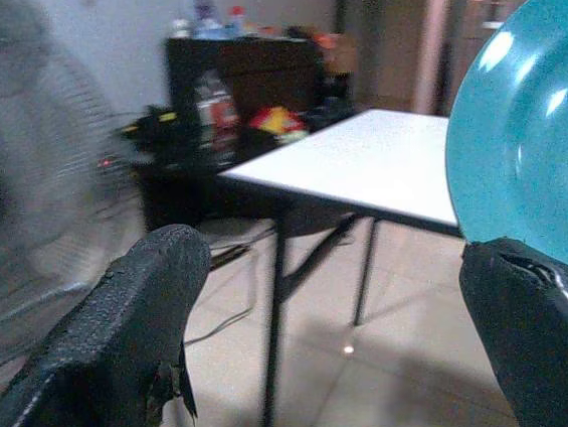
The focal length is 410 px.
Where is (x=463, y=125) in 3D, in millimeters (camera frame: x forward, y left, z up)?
(190, -85, 42)

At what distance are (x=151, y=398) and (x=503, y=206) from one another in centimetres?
15.9

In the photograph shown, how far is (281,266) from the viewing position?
2.252ft

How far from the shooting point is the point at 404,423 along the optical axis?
0.865 metres

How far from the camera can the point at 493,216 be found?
0.562 feet

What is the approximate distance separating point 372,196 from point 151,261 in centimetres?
46.8

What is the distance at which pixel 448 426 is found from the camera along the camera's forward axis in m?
0.863

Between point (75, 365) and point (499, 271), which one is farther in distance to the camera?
point (499, 271)

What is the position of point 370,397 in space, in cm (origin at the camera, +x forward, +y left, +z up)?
(92.8, -19.9, -42.3)

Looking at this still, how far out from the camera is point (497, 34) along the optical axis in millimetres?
192

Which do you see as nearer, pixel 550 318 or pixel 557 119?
pixel 550 318

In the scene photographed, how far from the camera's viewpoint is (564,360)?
0.208ft

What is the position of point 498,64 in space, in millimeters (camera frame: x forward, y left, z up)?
(189, -101, 70)

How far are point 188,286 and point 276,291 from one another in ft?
2.056

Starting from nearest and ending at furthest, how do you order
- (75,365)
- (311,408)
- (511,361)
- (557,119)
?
1. (75,365)
2. (511,361)
3. (557,119)
4. (311,408)

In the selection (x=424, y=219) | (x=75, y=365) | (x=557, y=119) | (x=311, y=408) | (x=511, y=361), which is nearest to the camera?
(x=75, y=365)

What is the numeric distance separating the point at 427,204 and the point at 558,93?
317mm

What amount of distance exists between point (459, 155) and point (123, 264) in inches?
6.34

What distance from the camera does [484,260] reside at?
8.6 cm

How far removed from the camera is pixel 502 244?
0.083 metres

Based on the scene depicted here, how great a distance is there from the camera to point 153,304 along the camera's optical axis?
0.072 meters

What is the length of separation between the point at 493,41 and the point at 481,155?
2.23 inches
